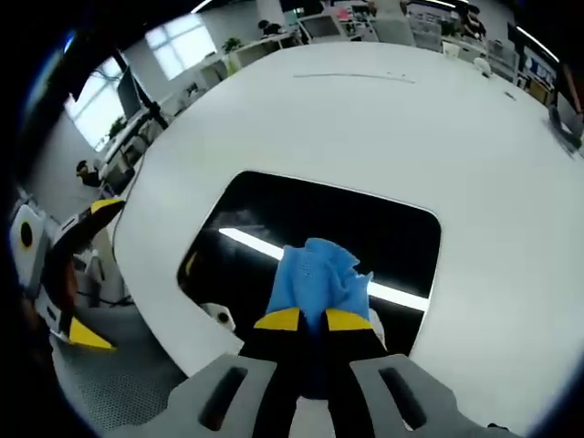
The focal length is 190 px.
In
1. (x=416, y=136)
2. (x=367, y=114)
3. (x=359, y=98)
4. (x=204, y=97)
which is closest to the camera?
(x=416, y=136)

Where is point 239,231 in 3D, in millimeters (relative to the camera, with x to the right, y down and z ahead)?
(-64, 8, 184)

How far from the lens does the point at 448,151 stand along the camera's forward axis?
0.18m

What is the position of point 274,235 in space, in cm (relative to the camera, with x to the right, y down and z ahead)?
(-2.7, 1.2, 17.1)

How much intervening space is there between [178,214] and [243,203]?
0.12 meters

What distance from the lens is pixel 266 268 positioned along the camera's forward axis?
0.517ft

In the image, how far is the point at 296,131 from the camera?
252mm

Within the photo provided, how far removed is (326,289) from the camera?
0.348ft

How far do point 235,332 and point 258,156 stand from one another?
0.694 ft

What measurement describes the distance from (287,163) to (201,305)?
183 millimetres

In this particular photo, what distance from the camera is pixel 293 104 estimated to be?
0.30m

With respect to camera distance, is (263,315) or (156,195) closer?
(263,315)

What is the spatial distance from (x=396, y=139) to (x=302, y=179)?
0.13 metres

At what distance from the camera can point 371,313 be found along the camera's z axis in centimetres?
12.0

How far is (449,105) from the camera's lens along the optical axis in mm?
223

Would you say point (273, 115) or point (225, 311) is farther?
point (273, 115)

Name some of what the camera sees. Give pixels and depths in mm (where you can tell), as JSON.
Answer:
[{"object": "blue cleaning cloth", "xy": [317, 278], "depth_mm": 108}, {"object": "mirror", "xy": [274, 213]}]

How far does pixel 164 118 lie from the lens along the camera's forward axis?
671 mm
